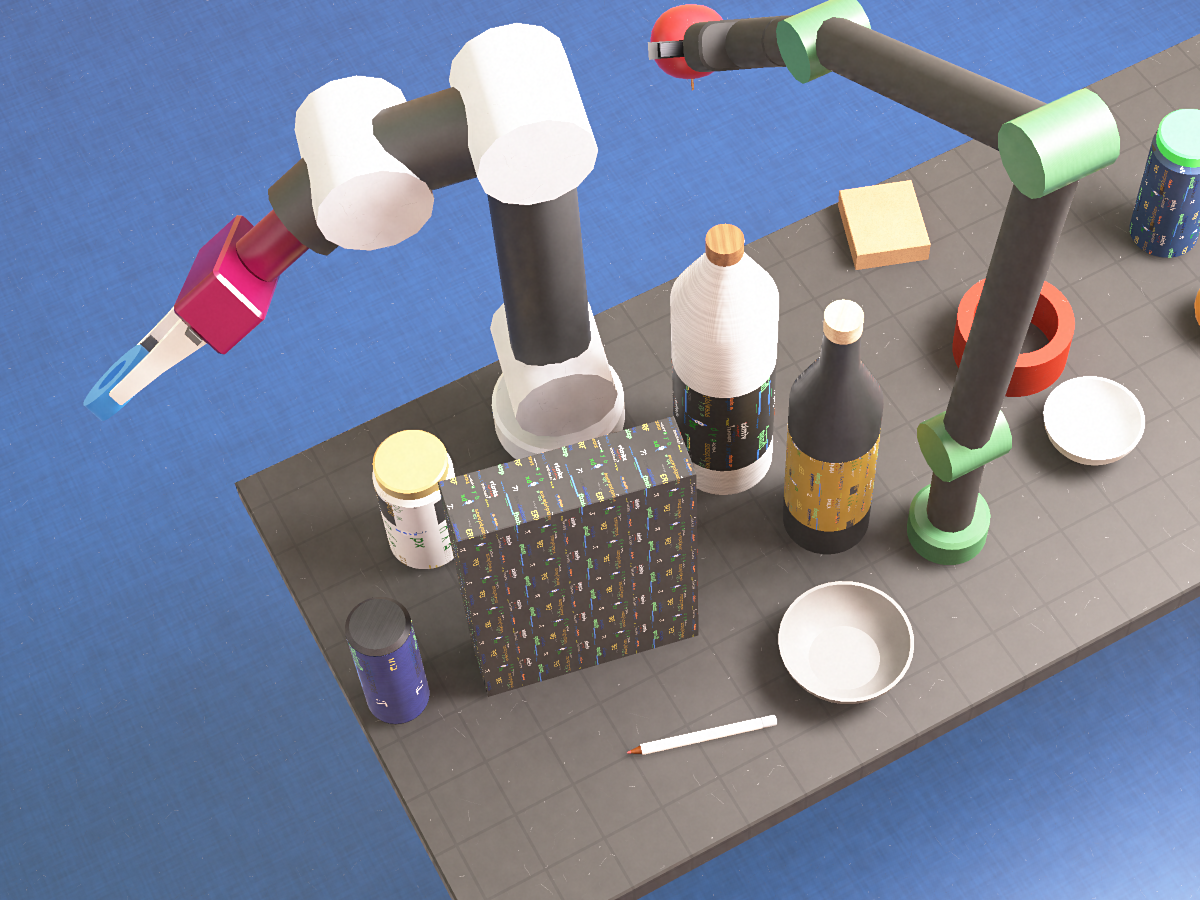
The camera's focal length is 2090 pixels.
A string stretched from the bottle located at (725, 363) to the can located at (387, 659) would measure 0.36 m.
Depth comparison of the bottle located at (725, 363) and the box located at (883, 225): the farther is the box.
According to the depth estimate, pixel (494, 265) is 3.04 m from the camera.
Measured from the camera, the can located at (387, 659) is 1.65 m away.
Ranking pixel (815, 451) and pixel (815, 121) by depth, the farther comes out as pixel (815, 121).
